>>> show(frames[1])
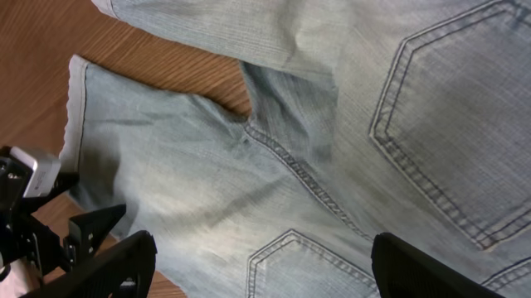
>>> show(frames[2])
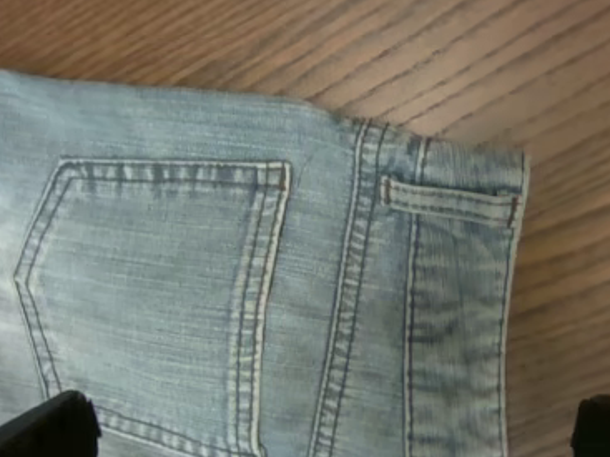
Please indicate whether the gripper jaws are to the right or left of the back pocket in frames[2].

Right.

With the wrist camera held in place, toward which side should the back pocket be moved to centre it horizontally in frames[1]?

Left.

